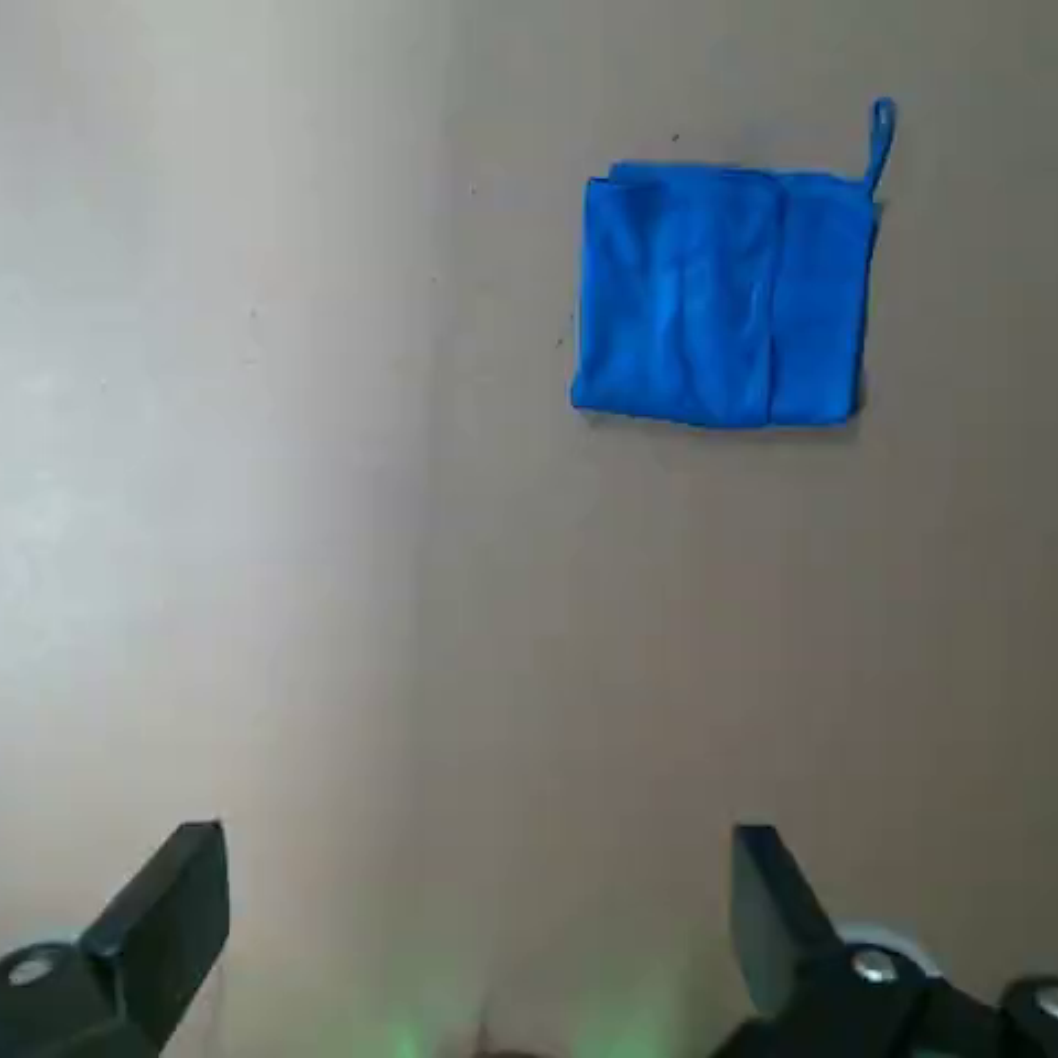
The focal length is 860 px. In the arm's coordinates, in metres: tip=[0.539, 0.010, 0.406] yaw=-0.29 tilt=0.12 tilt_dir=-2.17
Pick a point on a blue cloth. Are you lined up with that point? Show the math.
Blue cloth: at (721, 314)
Spot straight below the gripper: (542, 476)
Gap right in the picture ≈ 0.107 m
Gap up in the picture ≈ 0.100 m
Picture right, in the arm's axes = (cos(yaw), sin(yaw)) = (cos(-0.29), sin(-0.29)) = (0.958, -0.286)
Picture up, in the arm's axes = (-sin(yaw), cos(yaw)) = (0.286, 0.958)
Move = gap right * picture right + gap up * picture up = 0.107 * (0.958, -0.286) + 0.100 * (0.286, 0.958) = (0.131, 0.065) m
New position = tip + move = (0.539, 0.010) + (0.131, 0.065) = (0.670, 0.075) m
Distance to move = sqrt(0.131^2 + 0.065^2) = 0.146 m
Lined up (within 0.02 m)? 0.146 >= 0.02, so no
